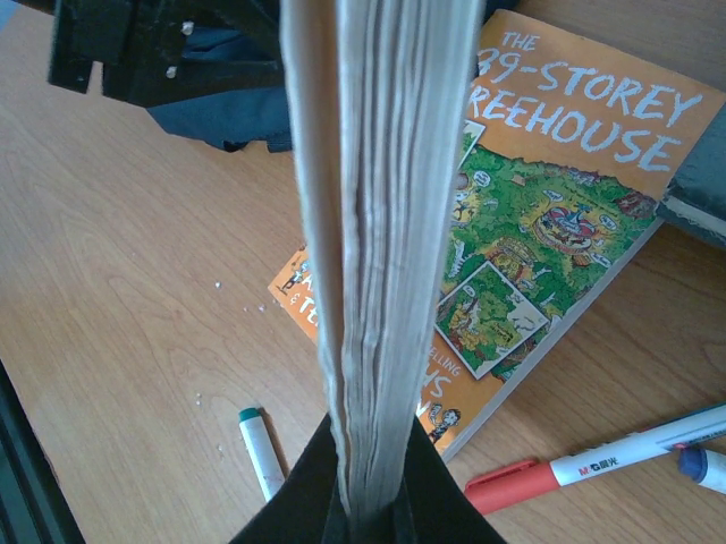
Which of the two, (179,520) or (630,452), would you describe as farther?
(179,520)

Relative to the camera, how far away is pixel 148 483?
11.04 inches

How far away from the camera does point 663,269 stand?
19.1cm

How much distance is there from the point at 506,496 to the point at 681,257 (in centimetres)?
12.7

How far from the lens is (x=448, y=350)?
19.6 centimetres

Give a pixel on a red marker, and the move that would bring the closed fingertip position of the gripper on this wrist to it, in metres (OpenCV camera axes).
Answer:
[590, 465], offset (0.091, 0.045, 0.083)

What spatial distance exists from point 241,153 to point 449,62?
295 mm

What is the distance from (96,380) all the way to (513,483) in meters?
0.294

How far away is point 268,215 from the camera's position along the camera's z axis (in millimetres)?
294

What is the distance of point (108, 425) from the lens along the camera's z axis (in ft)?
1.010

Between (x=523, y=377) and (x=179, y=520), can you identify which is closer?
(x=523, y=377)

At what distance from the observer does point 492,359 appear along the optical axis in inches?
7.34

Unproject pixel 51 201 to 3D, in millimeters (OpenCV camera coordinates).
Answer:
(-291, -65, 411)

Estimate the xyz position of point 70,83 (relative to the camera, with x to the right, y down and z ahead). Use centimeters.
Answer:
(-11.1, -7.2, 16.7)

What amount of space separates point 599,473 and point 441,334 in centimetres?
8.3

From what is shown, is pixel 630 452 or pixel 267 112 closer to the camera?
pixel 630 452

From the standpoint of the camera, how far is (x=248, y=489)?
0.249m

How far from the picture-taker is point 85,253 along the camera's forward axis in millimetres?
368
